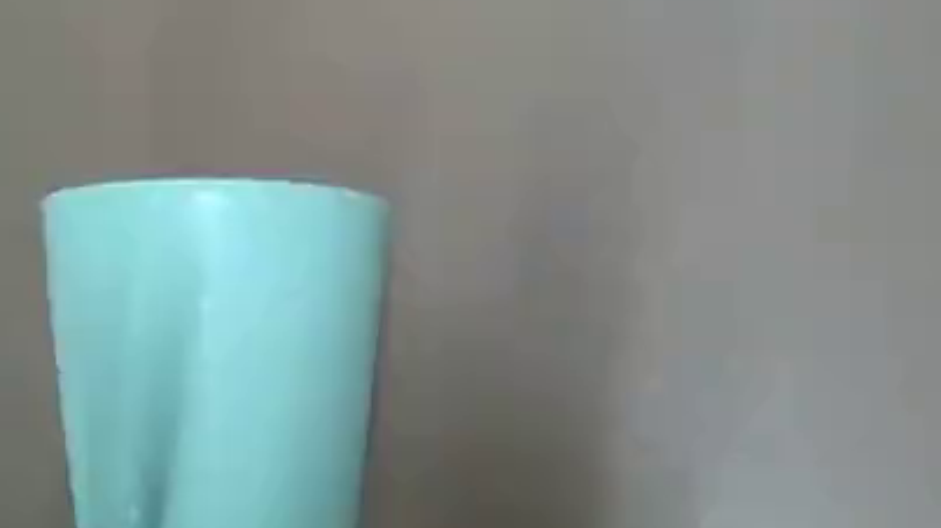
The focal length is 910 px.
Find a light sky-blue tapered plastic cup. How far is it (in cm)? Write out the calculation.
Location: (211, 302)
Edge pixels: (61, 401), (370, 401)
Size in the image = 370 - 61 = 309 px
Physical size ~ 6.3 cm
Depth = focal length * physical size / size in the image = 910 * 6.3 / 309 = 18.6 cm
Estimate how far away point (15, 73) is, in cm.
26.0
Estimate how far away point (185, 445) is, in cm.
17.0
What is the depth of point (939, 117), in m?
0.213
